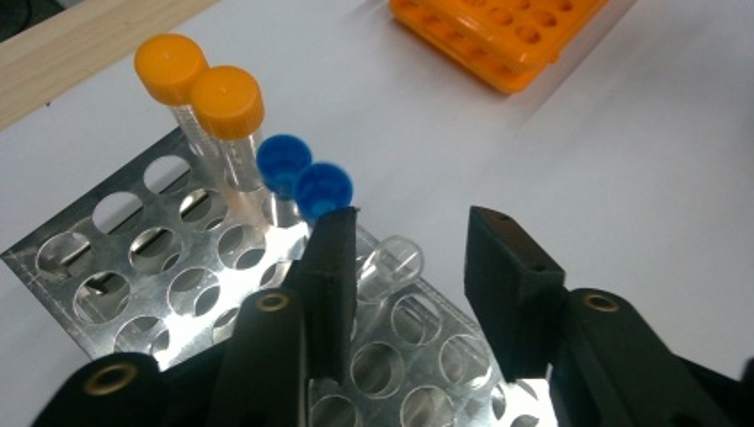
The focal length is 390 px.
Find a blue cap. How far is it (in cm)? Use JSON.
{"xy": [283, 155], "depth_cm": 11.3}
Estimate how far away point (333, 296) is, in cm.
7.3
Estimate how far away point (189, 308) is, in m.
0.142
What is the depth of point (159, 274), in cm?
14.5
